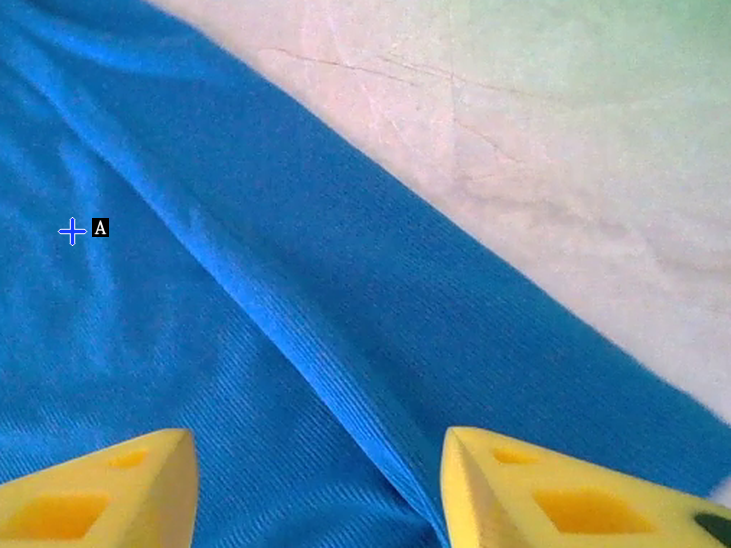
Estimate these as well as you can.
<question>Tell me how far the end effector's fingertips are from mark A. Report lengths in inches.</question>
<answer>6.7in</answer>
